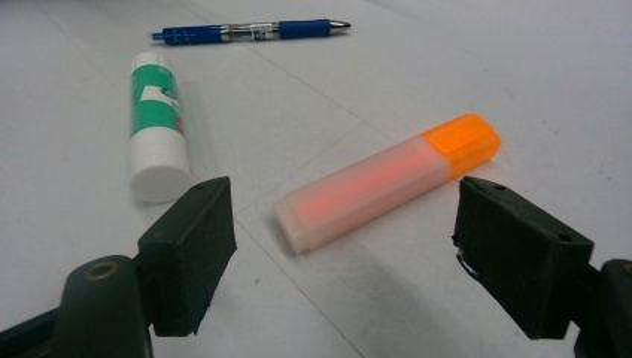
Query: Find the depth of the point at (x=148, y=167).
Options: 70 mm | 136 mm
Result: 136 mm
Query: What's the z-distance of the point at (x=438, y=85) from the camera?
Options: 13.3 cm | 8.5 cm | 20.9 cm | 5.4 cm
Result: 20.9 cm
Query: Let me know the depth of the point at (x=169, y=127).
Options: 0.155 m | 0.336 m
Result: 0.155 m
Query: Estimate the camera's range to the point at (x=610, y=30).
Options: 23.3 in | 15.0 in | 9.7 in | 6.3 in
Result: 9.7 in
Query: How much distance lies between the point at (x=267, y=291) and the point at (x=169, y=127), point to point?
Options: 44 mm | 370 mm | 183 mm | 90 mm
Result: 90 mm
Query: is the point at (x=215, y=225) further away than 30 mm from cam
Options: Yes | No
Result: Yes
